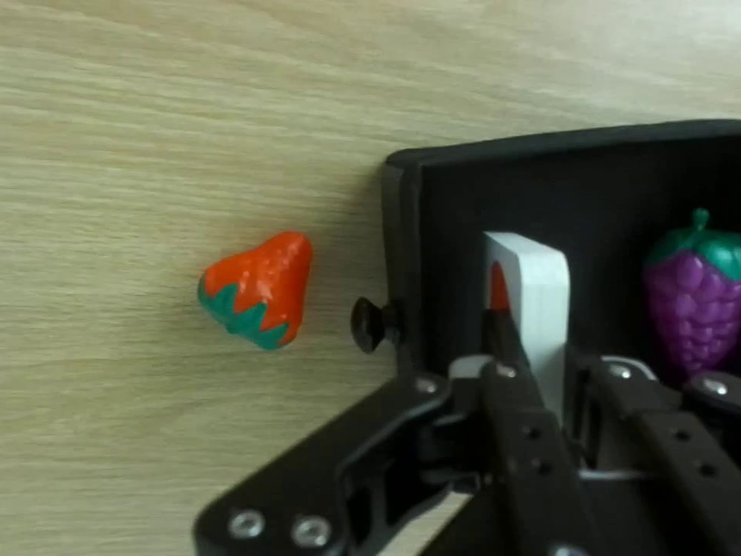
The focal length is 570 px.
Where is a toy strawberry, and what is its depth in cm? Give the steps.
Position in the image: (265, 286)
Endpoints: (200, 278), (305, 294)
Span in the image = √((305 - 200)² + (294 - 278)²) = 106 px
Actual span ≈ 4.1 cm
Distance = focal length × actual span / span in the image = 570 × 4.1 / 106 = 22.0 cm
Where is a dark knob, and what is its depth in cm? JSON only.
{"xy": [368, 324], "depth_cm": 23.1}
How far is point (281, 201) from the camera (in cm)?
24.8
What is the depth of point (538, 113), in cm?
26.1
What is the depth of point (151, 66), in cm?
22.3
